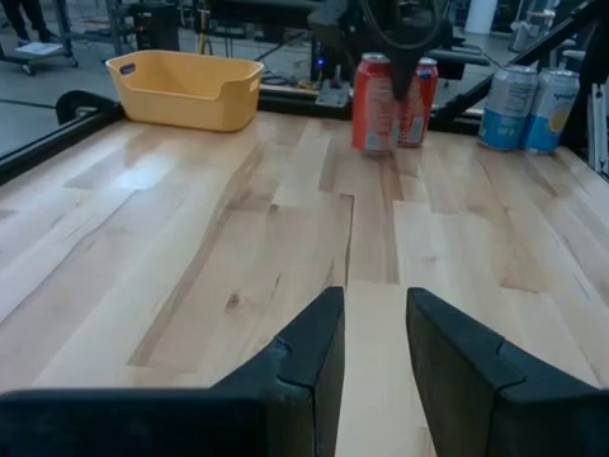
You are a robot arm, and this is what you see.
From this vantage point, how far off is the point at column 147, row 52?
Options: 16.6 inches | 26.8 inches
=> 26.8 inches
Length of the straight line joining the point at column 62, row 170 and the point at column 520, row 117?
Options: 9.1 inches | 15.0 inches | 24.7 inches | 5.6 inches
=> 24.7 inches
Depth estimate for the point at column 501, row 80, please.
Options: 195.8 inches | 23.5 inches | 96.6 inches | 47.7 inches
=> 23.5 inches
